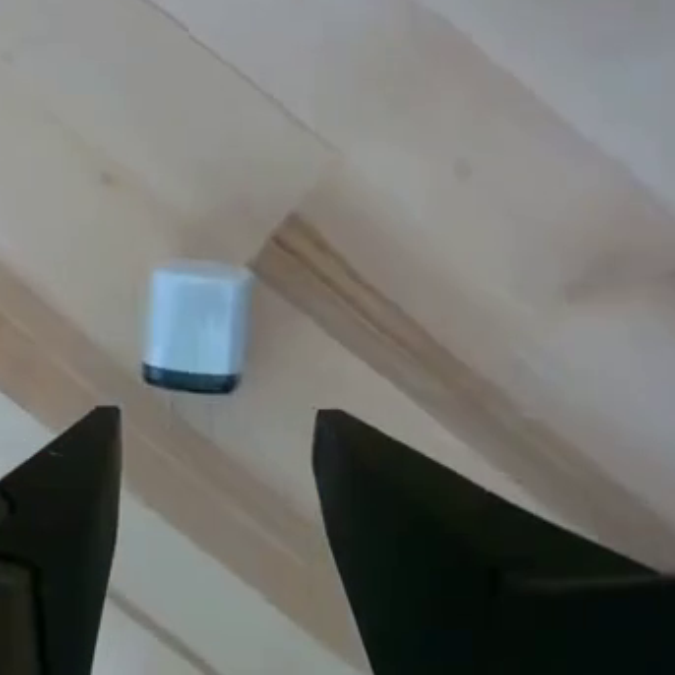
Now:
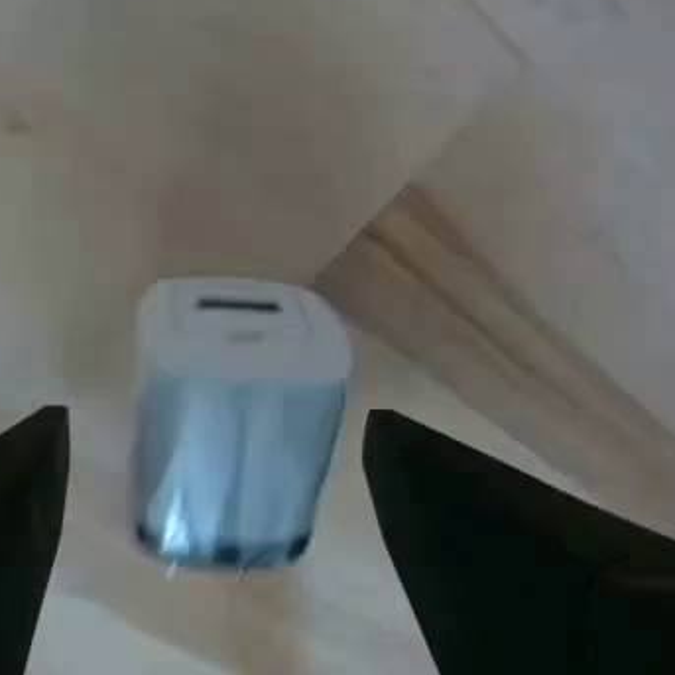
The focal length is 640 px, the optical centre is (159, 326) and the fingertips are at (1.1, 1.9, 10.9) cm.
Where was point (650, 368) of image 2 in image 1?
[447, 325]
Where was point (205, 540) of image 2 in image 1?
[175, 372]
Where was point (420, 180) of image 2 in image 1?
[296, 210]
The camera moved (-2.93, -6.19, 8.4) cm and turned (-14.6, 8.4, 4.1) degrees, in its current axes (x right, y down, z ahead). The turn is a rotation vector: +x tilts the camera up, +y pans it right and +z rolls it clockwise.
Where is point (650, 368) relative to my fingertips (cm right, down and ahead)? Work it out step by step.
Same point in image 1: (447, 325)
Lens distortion: small
Corrected for the turn = (447, 325) rotated by (14.6, -8.4, -4.1) degrees = (342, 145)
Parallax in x = 342 - 650 = -308 px
Pixels from centre = 342 - 159 = 183 px
Depth = (focal length * move right - pixels from centre * move ahead) / parallax = (640 * (-2.93) - 183 * 8.4) / (-308) = (-1875.2 - 1537.2) / (-308) = -3412.4 / (-308) = 11.1 cm
Right of the camera = (x - centre x) * depth / focal length = (650 - 159) * 11.1 / 640 = 8.5 cm
Down from the camera = (y - centre y) * depth / focal length = (368 - 326) * 11.1 / 640 = 0.7 cm
From the fingertips = (right, down, depth) - fingertips = (8.5, 0.7, 11.1) - (1.1, 1.9, 10.9) = (7.4, -1.2, 0.2) cm
Is that point where the fingertips would close? no
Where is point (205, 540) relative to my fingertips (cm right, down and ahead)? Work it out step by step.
Same point in image 1: (175, 372)
Lens distortion: small
Corrected for the turn = (175, 372) rotated by (14.6, -8.4, -4.1) degrees = (77, 209)
Parallax in y = 209 - 540 = -331 px
Pixels from centre = 209 - 326 = -117 px
Depth = (focal length * move down - pixels from centre * move ahead) / parallax = (640 * (-6.19) - (-117) * 8.4) / (-331) = (-3961.6 - (-982.8)) / (-331) = -2978.8 / (-331) = 9.0 cm
Right of the camera = (x - centre x) * depth / focal length = (205 - 159) * 9.0 / 640 = 0.6 cm
Down from the camera = (y - centre y) * depth / focal length = (540 - 326) * 9.0 / 640 = 3.0 cm
From the fingertips = (right, down, depth) - fingertips = (0.6, 3.0, 9.0) - (1.1, 1.9, 10.9) = (-0.5, 1.1, -1.9) cm
Is that point where the fingertips would close? yes
